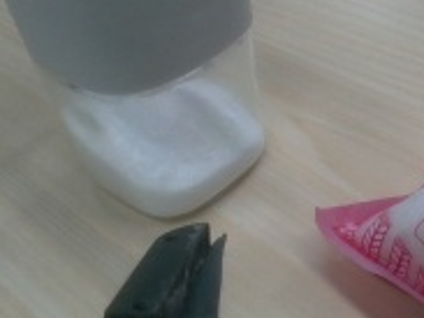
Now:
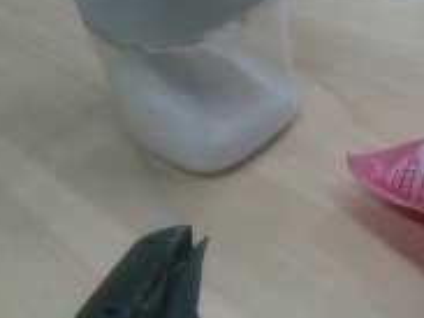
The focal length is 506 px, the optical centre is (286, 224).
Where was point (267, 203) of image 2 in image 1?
[231, 253]
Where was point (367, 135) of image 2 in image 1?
[337, 178]
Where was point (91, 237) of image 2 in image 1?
[40, 288]
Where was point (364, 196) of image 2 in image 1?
[333, 251]
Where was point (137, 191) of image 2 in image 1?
[92, 234]
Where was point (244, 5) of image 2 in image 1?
[208, 53]
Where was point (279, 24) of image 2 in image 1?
[246, 65]
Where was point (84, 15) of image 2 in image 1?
[32, 52]
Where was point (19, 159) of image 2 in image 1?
out of view
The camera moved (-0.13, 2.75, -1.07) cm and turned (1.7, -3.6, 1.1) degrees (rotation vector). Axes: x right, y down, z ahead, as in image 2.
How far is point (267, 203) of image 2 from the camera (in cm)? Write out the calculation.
Same point in image 1: (231, 253)
Lens distortion: small
Without the rotation = (231, 253) rotated by (-1.7, 3.6, -1.1) degrees = (264, 269)
Parallax in y = 269 - 203 = 66 px
Pixels from centre = 269 - 224 = 45 px
Depth = (focal length * move down - pixels from centre * move ahead) / parallax = (506 * 2.75 - 45 * (-1.07)) / 66 = (1391.5 - (-48.15)) / 66 = 1439.65 / 66 = 21.8 cm
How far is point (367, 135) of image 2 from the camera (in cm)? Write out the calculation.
Same point in image 1: (337, 178)
Lens distortion: small
Without the rotation = (337, 178) rotated by (-1.7, 3.6, -1.1) degrees = (368, 192)
Parallax in y = 192 - 135 = 57 px
Pixels from centre = 192 - 224 = -32 px
Depth = (focal length * move down - pixels from centre * move ahead) / parallax = (506 * 2.75 - (-32) * (-1.07)) / 57 = (1391.5 - 34.24) / 57 = 1357.26 / 57 = 23.8 cm
